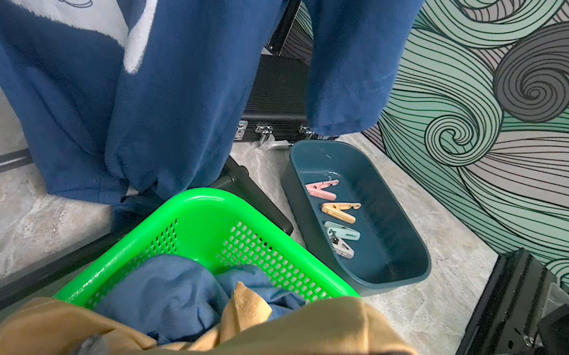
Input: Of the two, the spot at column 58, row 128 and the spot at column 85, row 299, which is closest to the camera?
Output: The nearer one is the spot at column 85, row 299.
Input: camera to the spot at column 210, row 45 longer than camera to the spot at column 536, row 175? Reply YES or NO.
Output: NO
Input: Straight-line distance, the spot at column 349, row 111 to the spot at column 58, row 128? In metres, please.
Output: My estimate is 0.319 m.
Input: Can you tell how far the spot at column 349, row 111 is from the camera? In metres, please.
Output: About 0.231 m from the camera.
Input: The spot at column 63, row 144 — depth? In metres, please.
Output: Estimated at 0.339 m.
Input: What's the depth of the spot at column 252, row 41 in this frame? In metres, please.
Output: I'd estimate 0.241 m.
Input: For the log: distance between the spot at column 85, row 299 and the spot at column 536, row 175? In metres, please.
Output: Around 0.770 m, point to point.
